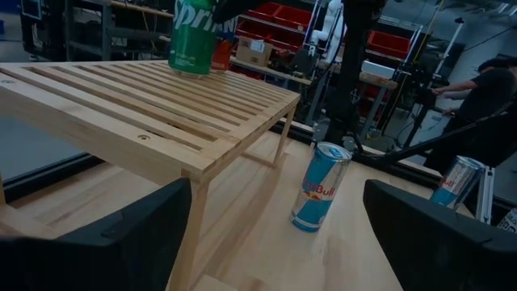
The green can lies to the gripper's left.
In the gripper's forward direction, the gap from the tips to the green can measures 313 millimetres.
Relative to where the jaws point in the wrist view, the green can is 74 millimetres up.
